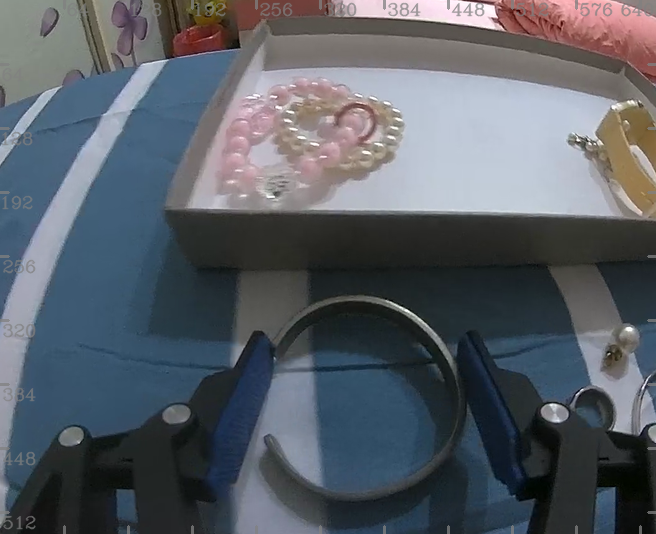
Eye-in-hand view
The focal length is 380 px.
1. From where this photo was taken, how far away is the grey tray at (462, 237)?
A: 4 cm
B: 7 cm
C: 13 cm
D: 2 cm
C
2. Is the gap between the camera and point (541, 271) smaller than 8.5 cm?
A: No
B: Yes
A
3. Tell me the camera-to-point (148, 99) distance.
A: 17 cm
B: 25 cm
B
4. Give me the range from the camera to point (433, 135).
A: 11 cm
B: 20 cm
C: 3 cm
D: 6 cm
B
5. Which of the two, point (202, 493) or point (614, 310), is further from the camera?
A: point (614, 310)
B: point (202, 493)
A
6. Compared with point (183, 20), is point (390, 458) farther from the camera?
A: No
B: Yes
A
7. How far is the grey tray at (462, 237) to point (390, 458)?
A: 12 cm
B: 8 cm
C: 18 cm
B
